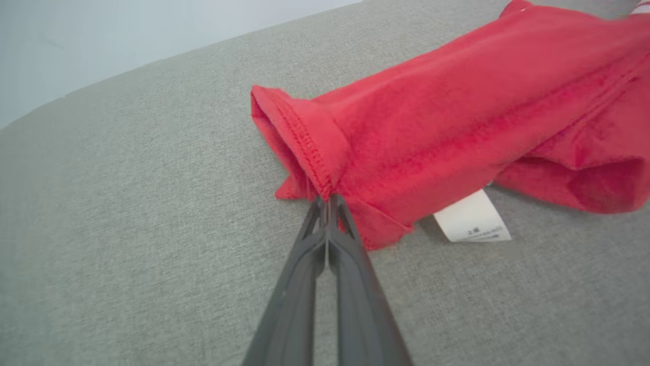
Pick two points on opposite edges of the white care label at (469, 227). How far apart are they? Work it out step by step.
Actual size ≈ 2.7 cm
Edges: (448, 239), (498, 213)
Apparent size = √((498 - 448)² + (239 - 213)²) = 56 px
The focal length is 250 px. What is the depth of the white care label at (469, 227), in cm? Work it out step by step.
Distance = focal length × actual size / apparent size = 250 × 2.7 / 56 = 12.1 cm
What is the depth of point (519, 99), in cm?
12.2
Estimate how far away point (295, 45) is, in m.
0.250
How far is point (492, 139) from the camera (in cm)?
12.5
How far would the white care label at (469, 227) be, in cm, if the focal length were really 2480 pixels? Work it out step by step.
Distance = focal length × actual size / apparent size = 2480 × 2.7 / 56 = 119.6 cm
